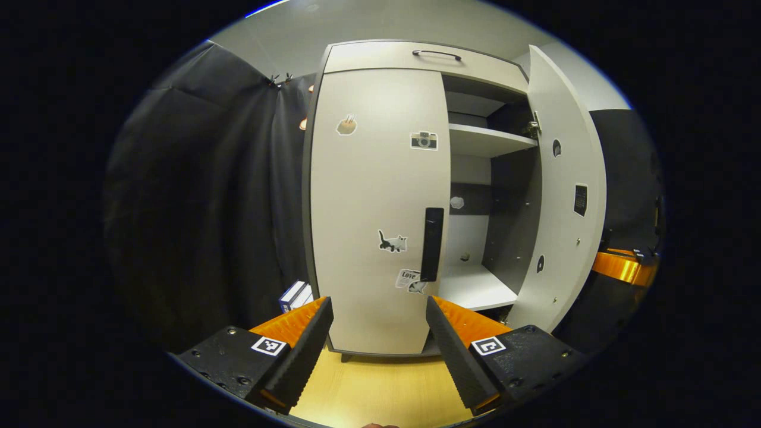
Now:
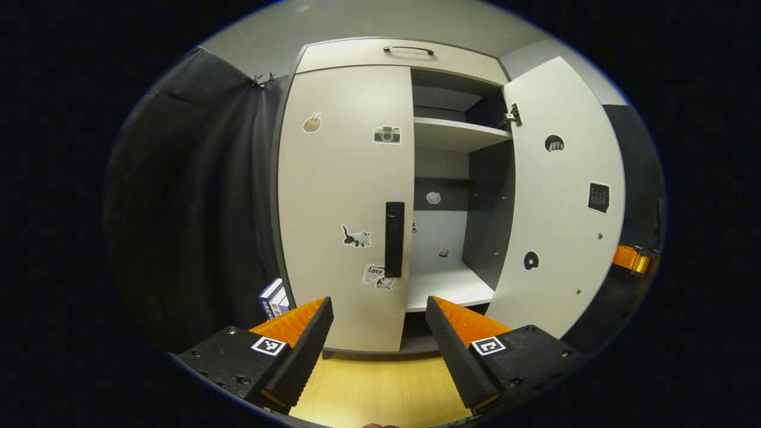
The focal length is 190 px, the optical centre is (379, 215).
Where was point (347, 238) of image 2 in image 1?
[383, 242]
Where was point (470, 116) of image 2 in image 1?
[491, 121]
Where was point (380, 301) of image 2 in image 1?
[408, 304]
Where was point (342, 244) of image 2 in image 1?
[377, 249]
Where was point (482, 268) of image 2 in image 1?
[503, 271]
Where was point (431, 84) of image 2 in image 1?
[461, 90]
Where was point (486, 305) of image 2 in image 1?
[508, 307]
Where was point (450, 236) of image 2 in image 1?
[472, 240]
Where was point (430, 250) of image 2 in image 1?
[452, 254]
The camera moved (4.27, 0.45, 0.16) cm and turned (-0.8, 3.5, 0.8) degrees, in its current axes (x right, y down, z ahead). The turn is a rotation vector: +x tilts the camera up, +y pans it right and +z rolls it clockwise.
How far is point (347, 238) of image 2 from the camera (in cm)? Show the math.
Same point in image 1: (383, 242)
Lens distortion: small
With the camera's turn undone = (383, 242) rotated by (0.8, -3.5, -0.8) degrees = (372, 239)
Shift in x = 372 - 347 = 25 px
Pixels from centre = 372 - 379 = -7 px
Depth = (focal length * move right - pixels from centre * move ahead) / shift = (190 * 4.27 - (-7) * 0.16) / 25 = (811.3 - (-1.12)) / 25 = 812.42 / 25 = 32.5 cm
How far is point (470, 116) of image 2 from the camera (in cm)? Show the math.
Same point in image 1: (491, 121)
Lens distortion: too large to triangulate
Depth ≈ 50.5 cm
